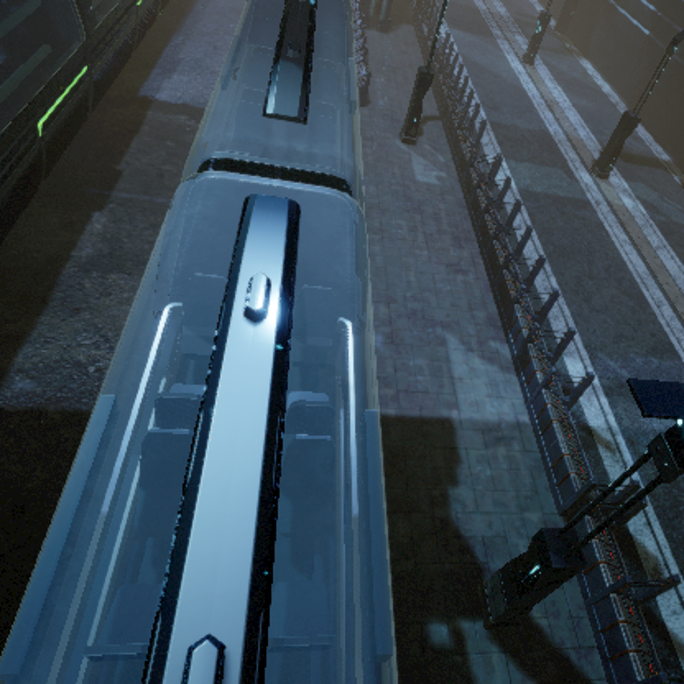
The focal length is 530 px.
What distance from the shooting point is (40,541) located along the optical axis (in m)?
9.25

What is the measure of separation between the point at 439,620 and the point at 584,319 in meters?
8.41

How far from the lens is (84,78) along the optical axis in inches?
561

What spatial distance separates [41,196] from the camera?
1453 cm

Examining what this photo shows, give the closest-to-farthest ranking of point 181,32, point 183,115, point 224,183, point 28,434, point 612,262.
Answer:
point 224,183
point 28,434
point 612,262
point 183,115
point 181,32

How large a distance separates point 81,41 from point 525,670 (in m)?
16.6

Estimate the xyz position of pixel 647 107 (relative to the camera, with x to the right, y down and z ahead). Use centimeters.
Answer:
(1462, -1124, 2281)

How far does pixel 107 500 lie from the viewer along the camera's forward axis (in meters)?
5.00

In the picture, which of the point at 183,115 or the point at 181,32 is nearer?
the point at 183,115

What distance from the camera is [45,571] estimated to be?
12.4 feet

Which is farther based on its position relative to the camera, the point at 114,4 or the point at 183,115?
the point at 183,115

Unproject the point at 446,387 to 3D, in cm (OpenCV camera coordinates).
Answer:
(225, 92, 1100)

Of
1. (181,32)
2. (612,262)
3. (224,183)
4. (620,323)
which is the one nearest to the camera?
(224,183)

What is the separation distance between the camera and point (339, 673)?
5.34 metres

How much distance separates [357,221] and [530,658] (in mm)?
10492

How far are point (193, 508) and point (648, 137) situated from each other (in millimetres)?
26116

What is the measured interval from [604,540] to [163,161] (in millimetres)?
15288

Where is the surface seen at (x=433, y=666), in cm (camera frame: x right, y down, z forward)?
(135, 457, 774)

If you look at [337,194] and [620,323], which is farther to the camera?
[620,323]

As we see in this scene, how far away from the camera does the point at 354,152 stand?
16.6m

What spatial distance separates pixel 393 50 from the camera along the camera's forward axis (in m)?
23.2

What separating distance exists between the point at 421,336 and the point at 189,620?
30.7ft

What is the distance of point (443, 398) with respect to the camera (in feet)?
35.4
